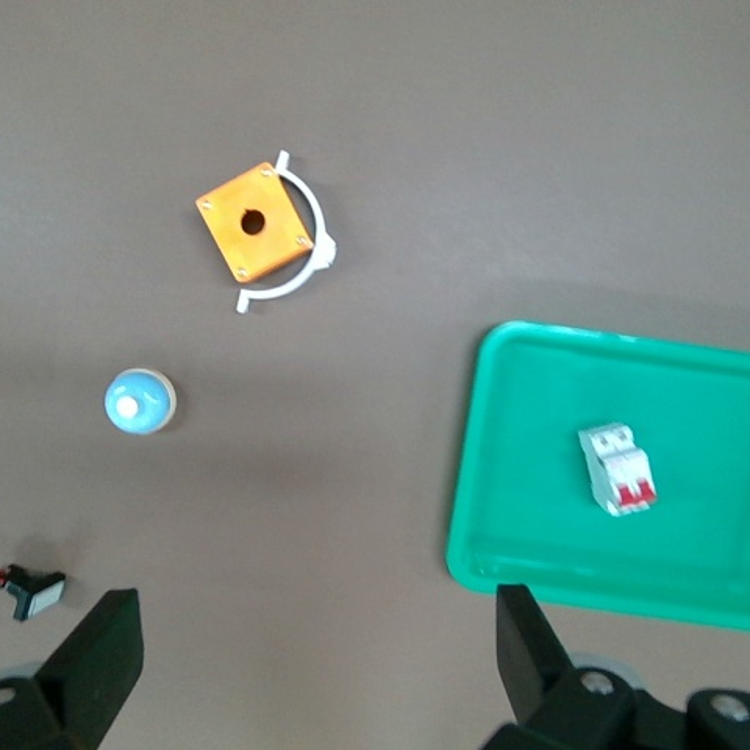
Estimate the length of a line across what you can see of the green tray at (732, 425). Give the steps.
Real size ≈ 26.1 cm
Edges: (623, 611), (663, 342)
Size in the image = √((663 − 623)² + (611 − 342)²) = 272 px
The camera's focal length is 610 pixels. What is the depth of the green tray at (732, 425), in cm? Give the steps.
Depth = focal length × real size ÷ size in the image = 610 × 26.1 ÷ 272 = 58.5 cm
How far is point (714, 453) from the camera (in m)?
0.583
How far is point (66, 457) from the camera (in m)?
0.608
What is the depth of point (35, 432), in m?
0.606
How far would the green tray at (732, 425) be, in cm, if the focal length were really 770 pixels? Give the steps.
Depth = focal length × real size ÷ size in the image = 770 × 26.1 ÷ 272 = 73.9 cm
